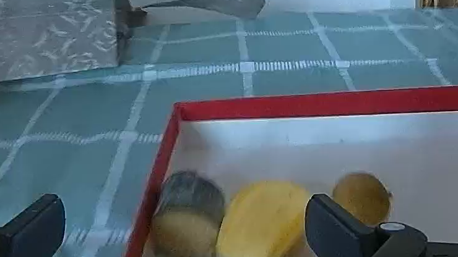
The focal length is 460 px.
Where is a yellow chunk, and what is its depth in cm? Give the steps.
Location: (264, 215)
Endpoints: (226, 211), (299, 239)
Apparent span = √((299 − 226)² + (239 − 211)²) = 78 px
Physical span ≈ 3.6 cm
Distance = focal length × physical span ÷ apparent span = 460 × 3.6 ÷ 78 = 21.2 cm
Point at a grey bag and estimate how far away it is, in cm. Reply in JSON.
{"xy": [20, 15], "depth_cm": 43.9}
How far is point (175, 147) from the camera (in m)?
0.293
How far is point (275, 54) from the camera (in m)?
0.456
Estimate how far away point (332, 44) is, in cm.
46.9
